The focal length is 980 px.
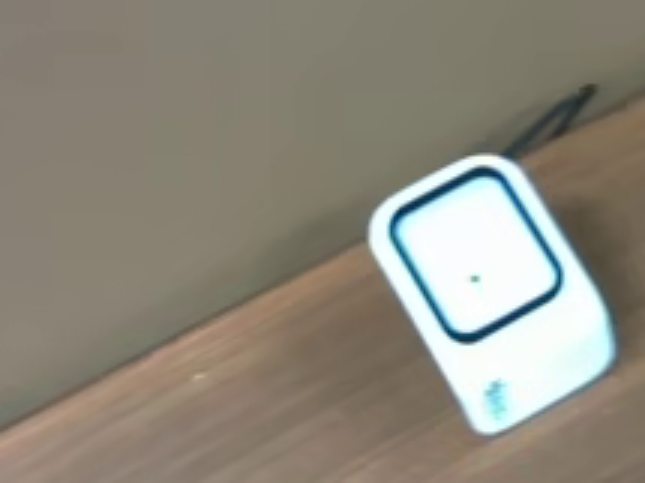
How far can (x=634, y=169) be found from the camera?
1.962ft

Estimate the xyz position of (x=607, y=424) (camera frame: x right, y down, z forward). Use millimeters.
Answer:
(155, 99, 510)

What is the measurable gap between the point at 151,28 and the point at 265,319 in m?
0.201

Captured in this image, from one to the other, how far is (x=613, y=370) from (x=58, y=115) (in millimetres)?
313

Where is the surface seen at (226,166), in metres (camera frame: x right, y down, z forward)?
(-0.049, -0.040, 0.569)

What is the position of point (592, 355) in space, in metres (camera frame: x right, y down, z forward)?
(0.145, 0.061, 0.507)

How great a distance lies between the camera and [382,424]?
1.823 feet

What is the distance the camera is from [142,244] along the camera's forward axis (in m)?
0.589

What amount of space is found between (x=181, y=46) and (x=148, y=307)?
0.605 ft

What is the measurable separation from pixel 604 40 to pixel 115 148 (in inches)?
11.66

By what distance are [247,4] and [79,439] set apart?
0.283 meters

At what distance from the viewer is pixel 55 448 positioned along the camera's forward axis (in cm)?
61.9

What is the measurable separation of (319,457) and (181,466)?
3.28 inches

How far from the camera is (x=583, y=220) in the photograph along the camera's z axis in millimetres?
590

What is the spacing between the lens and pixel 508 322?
0.493 m

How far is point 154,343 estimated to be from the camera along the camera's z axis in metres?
0.647

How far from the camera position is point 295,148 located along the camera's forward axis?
57.8 centimetres

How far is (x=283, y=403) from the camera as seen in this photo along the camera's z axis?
0.585m
